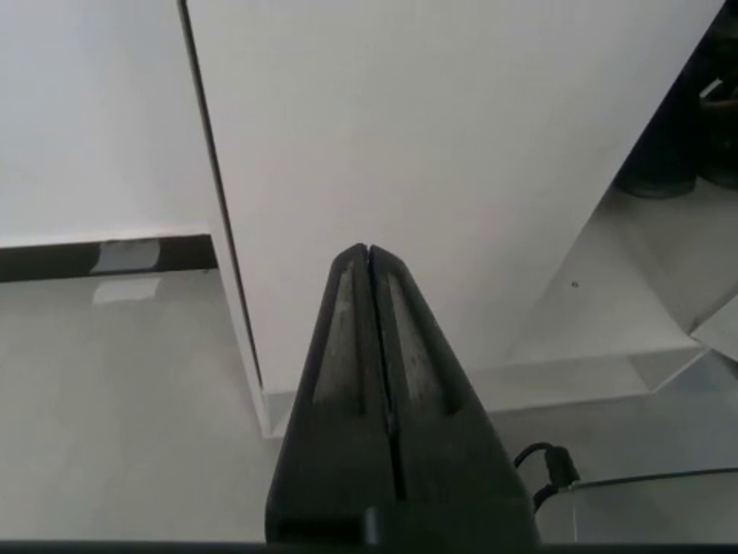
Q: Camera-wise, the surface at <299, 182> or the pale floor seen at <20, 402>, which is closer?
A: the surface at <299, 182>
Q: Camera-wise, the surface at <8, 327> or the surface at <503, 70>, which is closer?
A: the surface at <503, 70>
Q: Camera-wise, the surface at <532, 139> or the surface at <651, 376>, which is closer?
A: the surface at <532, 139>
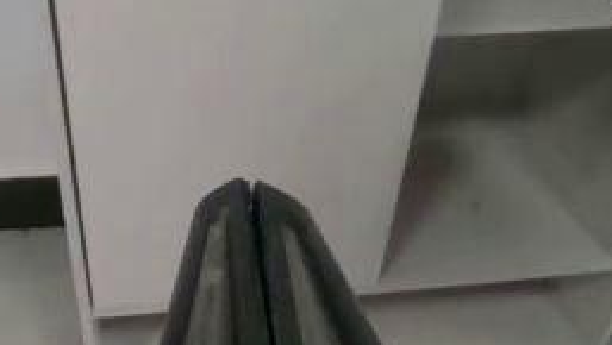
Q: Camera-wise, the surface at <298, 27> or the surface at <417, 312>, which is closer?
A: the surface at <298, 27>
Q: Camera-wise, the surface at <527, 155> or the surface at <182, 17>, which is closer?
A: the surface at <182, 17>
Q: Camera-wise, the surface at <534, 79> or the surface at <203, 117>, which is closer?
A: the surface at <203, 117>
